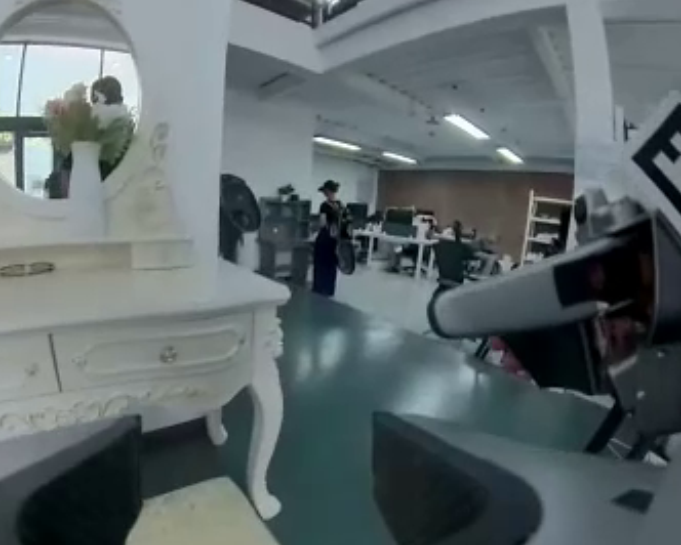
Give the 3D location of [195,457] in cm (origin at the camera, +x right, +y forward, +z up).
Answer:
(-50.1, 95.6, -69.9)

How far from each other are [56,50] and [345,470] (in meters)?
1.68

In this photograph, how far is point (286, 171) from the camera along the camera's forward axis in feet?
13.68

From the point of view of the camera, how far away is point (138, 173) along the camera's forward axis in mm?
688

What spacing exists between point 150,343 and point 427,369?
1.82m

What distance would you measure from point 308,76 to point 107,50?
118.85 inches

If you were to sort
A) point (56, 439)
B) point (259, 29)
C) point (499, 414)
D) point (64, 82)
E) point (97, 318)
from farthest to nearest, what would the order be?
point (259, 29) > point (499, 414) > point (64, 82) > point (97, 318) > point (56, 439)

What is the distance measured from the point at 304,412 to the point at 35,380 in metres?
1.22

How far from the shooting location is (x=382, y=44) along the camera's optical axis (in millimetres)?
2408

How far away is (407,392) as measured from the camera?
1708 millimetres

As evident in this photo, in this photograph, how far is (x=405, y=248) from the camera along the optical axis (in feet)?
18.06

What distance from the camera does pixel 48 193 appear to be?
55.7 cm

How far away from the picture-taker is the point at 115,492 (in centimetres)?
5.5

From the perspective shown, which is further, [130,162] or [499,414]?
[499,414]

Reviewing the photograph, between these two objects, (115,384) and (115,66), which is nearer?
(115,384)

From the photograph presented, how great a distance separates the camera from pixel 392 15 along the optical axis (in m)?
2.21

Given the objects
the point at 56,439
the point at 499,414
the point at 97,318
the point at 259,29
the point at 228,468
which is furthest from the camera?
the point at 259,29

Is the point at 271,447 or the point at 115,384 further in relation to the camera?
the point at 271,447

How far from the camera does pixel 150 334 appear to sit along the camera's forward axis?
18.65 inches

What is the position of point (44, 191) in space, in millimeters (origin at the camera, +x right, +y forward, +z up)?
(-746, 549, 216)

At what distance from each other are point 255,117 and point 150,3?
11.027ft

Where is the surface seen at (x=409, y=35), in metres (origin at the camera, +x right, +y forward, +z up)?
(0.647, 2.209, 1.905)

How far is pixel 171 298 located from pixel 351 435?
1.10 metres
